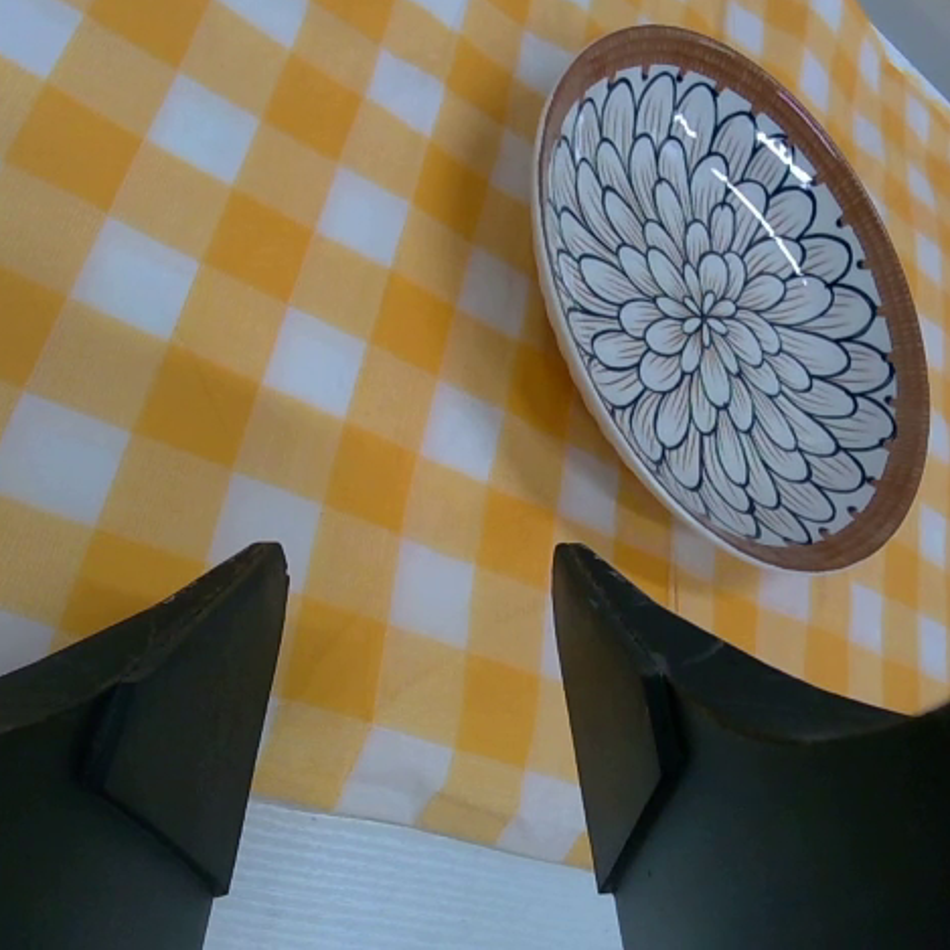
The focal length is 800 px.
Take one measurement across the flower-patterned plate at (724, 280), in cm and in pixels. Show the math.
Actual span ≈ 19.9 cm
Edge pixels: (614, 35), (841, 566)
Span in the image = √((841 − 614)² + (566 − 35)²) = 577 px
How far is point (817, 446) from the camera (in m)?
0.32
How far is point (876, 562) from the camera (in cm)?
33.5
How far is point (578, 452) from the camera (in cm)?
26.0
